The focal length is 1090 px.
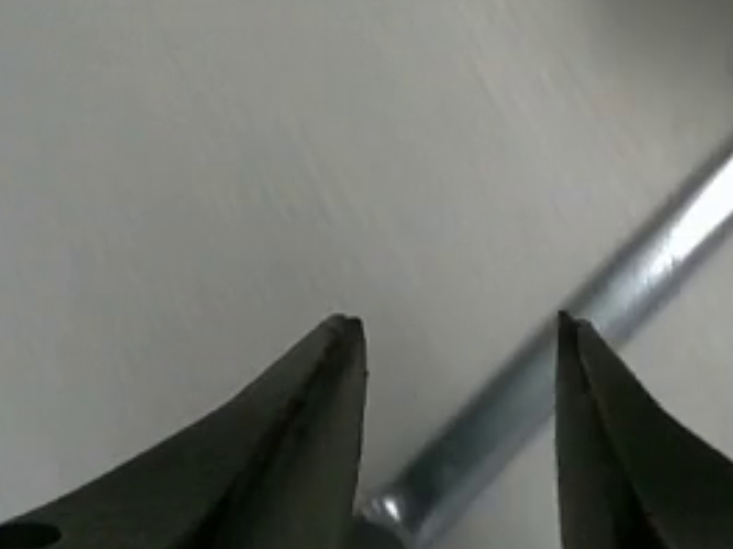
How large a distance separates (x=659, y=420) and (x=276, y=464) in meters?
0.037

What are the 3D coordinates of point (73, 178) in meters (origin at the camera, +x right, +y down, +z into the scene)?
(-0.079, -0.027, 0.308)

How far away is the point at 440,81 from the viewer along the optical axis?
292mm

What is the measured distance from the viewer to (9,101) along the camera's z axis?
0.311 metres

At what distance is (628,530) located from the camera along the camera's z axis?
0.082 metres

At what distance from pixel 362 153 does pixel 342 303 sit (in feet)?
0.134

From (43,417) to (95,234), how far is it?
5.2 cm

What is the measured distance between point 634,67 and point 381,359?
0.103 meters

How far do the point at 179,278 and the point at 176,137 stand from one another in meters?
0.039

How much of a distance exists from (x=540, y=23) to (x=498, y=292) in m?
0.073

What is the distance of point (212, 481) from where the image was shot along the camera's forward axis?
0.092m

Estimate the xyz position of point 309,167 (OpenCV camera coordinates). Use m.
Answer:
(-0.015, -0.029, 0.298)

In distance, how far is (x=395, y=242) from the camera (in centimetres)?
29.4

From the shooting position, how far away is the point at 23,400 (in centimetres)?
31.1

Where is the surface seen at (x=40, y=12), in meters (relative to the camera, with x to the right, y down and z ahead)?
(-0.089, -0.073, 0.310)

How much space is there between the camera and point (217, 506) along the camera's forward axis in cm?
8.7

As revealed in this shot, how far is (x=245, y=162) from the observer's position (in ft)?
0.986

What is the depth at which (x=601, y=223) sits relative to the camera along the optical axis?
0.285m
